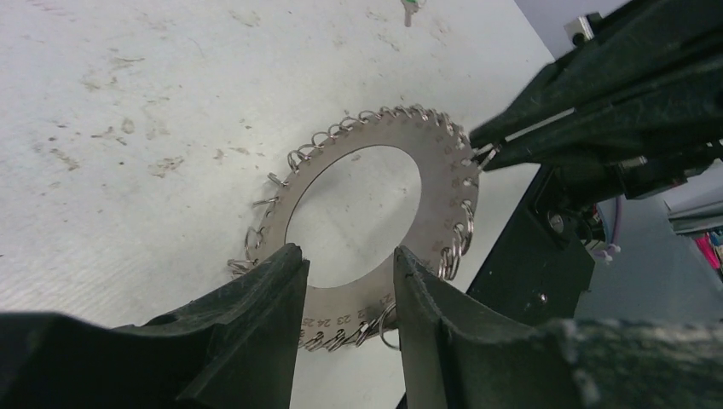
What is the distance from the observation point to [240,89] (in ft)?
0.908

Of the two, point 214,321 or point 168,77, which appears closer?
point 214,321

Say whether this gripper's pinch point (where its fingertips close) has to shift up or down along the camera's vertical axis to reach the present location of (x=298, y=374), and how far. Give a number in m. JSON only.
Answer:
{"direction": "down", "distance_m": 0.088}

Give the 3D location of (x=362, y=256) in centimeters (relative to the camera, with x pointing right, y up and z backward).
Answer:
(0.3, -3.7, -28.7)

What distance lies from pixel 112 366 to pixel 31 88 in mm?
242

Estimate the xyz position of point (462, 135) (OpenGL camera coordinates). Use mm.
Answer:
(45, 32, -161)

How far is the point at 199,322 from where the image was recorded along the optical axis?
0.233ft

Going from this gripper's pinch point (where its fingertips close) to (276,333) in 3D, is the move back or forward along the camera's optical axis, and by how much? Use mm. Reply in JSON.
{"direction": "back", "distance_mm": 49}

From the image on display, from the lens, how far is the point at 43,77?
0.686 ft

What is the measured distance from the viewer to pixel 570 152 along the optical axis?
170 millimetres

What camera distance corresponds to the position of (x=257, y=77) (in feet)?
0.948

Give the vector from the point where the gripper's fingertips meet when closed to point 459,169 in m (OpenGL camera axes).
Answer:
(0.049, 0.034, -0.010)

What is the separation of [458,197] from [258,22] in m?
0.248

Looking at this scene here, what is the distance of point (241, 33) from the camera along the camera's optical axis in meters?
0.294

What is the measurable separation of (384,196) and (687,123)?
21.3cm

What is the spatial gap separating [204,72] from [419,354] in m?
0.259

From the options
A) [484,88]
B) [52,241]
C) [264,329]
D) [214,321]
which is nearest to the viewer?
[214,321]

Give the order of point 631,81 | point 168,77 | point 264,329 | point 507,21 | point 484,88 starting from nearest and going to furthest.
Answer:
point 264,329 → point 631,81 → point 168,77 → point 484,88 → point 507,21

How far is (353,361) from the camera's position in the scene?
10.04 inches

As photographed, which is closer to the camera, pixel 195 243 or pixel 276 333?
pixel 276 333

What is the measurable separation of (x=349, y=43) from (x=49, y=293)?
30.7cm

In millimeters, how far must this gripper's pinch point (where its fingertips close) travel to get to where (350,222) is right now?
142

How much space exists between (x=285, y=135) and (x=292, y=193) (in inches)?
2.20

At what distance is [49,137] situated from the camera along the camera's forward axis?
7.94 inches

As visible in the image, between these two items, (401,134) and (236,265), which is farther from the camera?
(236,265)

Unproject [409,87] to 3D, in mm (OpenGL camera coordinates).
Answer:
(53, 128, -388)

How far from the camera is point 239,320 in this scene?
0.073 metres
